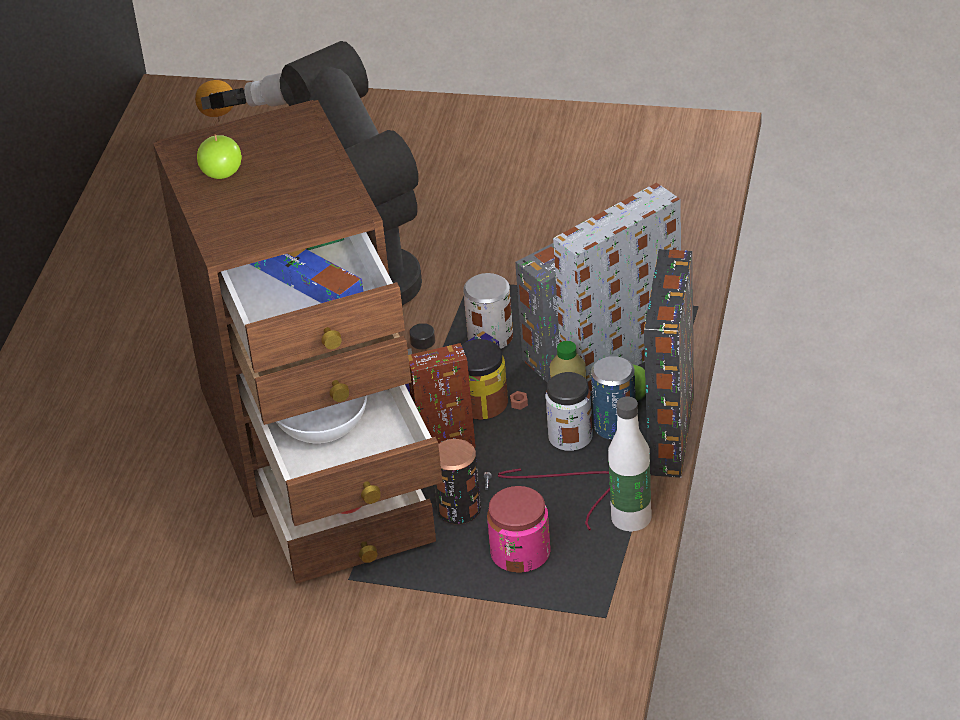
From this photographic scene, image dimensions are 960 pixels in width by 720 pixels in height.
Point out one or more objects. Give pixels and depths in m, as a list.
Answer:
- nut (518, 397): 3.818 m
- can (488, 307): 3.845 m

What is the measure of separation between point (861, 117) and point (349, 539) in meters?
2.517

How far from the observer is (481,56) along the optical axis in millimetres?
5928

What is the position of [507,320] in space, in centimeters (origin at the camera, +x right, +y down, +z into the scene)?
(4.4, -6.3, 388.4)

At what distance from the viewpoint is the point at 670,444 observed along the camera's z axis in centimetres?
362.3

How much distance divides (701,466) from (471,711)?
5.082 feet

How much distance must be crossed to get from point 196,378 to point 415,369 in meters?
0.471

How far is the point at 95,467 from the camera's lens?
377.4 cm

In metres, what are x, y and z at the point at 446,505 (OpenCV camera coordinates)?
(-0.050, 0.217, 3.598)

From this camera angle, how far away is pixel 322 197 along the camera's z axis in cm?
344.0

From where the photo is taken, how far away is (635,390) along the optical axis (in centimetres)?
376.5

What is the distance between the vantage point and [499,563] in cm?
354.1

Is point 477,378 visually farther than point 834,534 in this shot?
No

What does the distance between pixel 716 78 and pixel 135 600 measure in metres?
2.685

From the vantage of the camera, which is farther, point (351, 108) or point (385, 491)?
point (351, 108)

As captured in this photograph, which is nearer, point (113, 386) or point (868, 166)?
point (113, 386)

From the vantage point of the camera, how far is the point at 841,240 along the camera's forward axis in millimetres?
5306

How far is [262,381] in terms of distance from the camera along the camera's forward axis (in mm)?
3322
